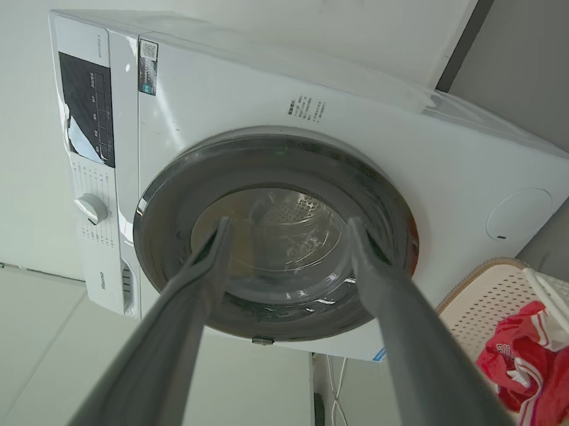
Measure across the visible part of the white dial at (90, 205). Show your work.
Real span ~ 5.3 cm
Opposite edges: (82, 195), (102, 220)
Apparent span = sqrt((102 - 82)**2 + (220 - 195)**2) = 32 px
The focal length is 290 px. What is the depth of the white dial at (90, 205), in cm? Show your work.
Distance = focal length * real span / apparent span = 290 * 5.3 / 32 = 48.0 cm
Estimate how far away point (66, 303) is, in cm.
141.3
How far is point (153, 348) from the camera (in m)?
0.063
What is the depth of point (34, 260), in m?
1.489
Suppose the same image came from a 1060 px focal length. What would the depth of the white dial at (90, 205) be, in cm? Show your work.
Distance = focal length * real span / apparent span = 1060 * 5.3 / 32 = 175.6 cm
